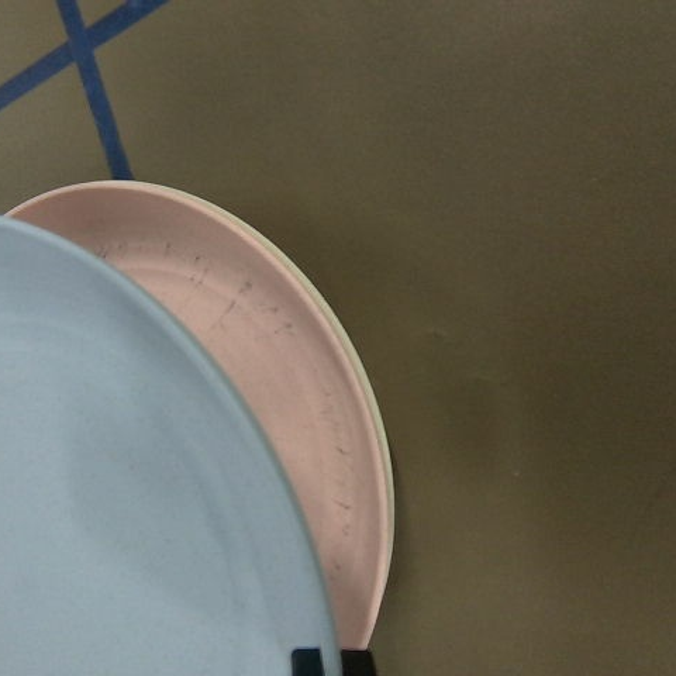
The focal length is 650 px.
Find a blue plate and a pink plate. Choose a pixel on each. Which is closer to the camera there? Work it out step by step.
Blue plate: at (35, 478), depth ≈ 18.8 cm
Pink plate: at (275, 351), depth ≈ 23.5 cm
Comparison: 18.8 < 23.5
Closer: blue plate
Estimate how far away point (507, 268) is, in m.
0.218
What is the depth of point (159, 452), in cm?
17.5
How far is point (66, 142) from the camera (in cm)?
28.7
